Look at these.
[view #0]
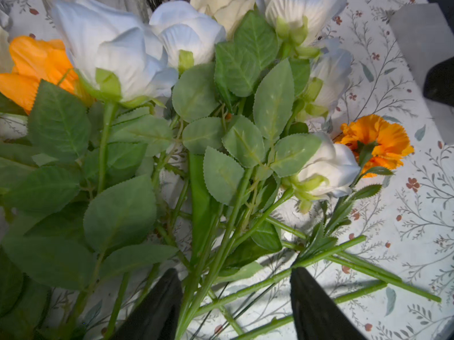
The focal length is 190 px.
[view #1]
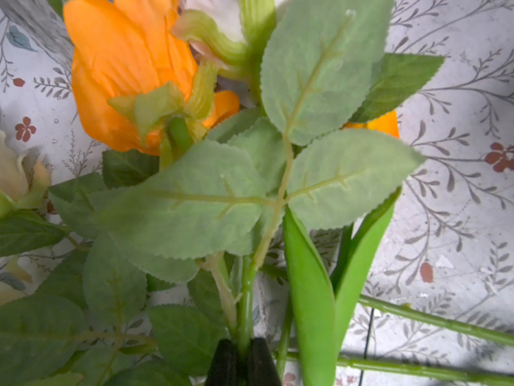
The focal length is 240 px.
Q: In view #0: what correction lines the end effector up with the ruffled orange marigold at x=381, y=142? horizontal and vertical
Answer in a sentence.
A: Along its own axes, the gripper should go toward the ruffled orange marigold at x=381, y=142 by 0.158 m to the right and 0.019 m up.
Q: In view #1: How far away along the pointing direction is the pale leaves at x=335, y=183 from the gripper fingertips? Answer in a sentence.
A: The approach-axis offset between the TCP and the pale leaves at x=335, y=183 is 0.025 m.
